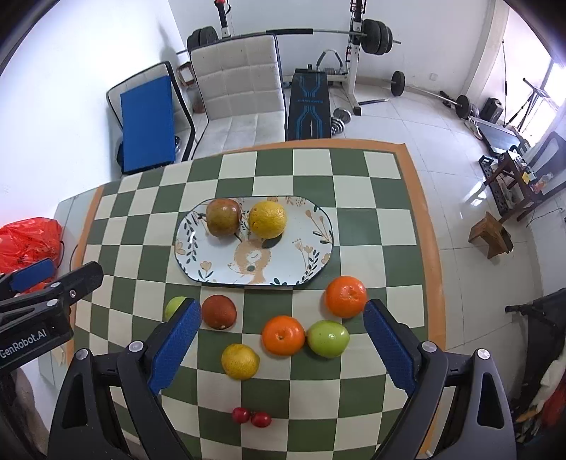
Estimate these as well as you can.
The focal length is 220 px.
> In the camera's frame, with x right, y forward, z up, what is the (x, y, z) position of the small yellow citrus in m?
(-0.057, 0.272, -0.171)
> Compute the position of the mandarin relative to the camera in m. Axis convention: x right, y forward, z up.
(0.003, 0.283, -0.132)
